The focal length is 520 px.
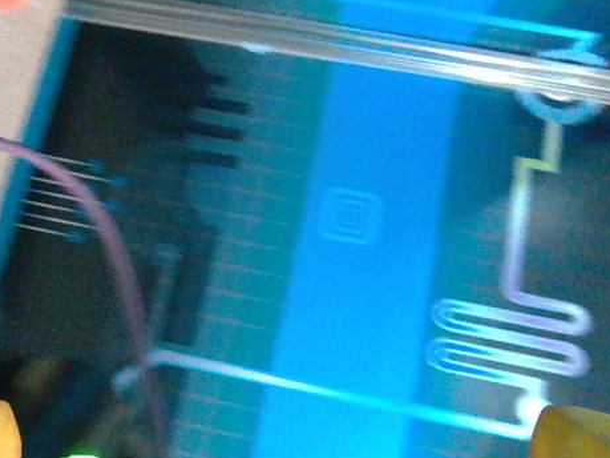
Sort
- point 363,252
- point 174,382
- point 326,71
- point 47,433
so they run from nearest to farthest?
point 47,433
point 174,382
point 363,252
point 326,71

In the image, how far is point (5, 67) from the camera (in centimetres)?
64.2

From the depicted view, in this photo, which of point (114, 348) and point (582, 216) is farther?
point (582, 216)

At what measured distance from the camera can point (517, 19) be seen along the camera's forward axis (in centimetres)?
72.5

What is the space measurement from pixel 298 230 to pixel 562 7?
1.465ft

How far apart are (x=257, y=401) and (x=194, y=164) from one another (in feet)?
1.158

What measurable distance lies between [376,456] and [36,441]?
57.2cm

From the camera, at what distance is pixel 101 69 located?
31.48 inches

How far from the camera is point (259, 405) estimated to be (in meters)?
0.691

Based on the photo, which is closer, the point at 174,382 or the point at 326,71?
the point at 174,382

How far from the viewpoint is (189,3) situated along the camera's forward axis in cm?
78.8

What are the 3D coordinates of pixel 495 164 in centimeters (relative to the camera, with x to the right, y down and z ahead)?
(27.6, -9.3, 77.9)

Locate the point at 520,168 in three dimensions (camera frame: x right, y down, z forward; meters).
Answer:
(0.311, -0.087, 0.778)

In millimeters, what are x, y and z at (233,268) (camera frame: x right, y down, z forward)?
(-103, 56, 733)

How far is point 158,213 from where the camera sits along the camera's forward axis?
748mm

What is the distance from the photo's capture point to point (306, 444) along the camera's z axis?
68.1 cm

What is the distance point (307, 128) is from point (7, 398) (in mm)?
636

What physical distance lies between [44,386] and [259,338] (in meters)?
0.509

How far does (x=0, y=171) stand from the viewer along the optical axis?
0.662 m

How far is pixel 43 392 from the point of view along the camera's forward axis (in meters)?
0.210

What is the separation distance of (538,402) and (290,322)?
0.345 metres

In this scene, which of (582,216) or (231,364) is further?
(582,216)

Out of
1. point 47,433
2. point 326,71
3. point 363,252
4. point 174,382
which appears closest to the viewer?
point 47,433
